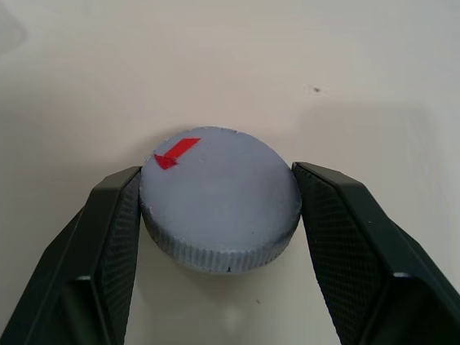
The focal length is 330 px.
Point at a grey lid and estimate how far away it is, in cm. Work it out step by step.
Position in the image: (221, 210)
Opposite edges: (141, 197), (300, 202)
Apparent span = √((300 − 141)² + (202 − 197)²) = 159 px
True span ≈ 4.5 cm
Depth = focal length × true span ÷ apparent span = 330 × 4.5 ÷ 159 = 9.3 cm
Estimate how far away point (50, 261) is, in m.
0.062
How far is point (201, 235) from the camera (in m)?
0.081
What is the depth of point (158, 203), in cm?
8.7
